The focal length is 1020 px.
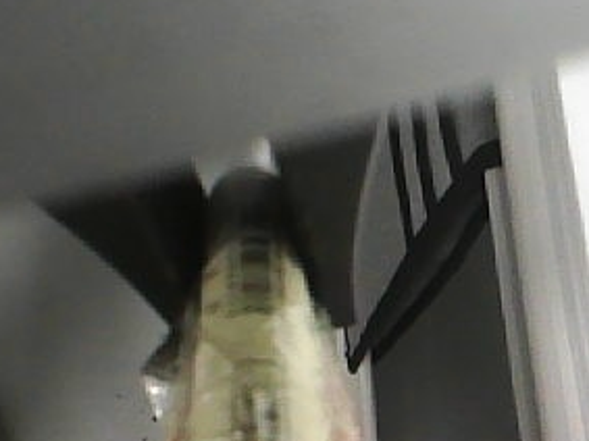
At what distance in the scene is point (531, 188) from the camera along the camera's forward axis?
1.006 ft

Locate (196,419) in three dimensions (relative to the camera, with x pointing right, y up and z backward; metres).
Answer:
(-0.011, -0.022, -0.111)

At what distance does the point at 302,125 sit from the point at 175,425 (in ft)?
0.23

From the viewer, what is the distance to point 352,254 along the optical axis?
0.13m

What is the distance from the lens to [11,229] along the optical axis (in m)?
1.17

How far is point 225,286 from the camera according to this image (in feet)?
0.42

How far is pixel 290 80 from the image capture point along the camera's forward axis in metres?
0.05

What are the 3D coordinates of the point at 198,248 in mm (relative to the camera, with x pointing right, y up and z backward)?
(-13, -4, -139)

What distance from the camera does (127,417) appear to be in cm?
108.0

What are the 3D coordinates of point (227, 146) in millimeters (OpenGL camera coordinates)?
(-3, 4, -53)

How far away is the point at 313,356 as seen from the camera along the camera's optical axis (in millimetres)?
122

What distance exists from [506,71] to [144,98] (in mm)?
18

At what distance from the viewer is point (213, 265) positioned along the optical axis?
0.434ft

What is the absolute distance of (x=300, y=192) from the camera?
0.12 meters
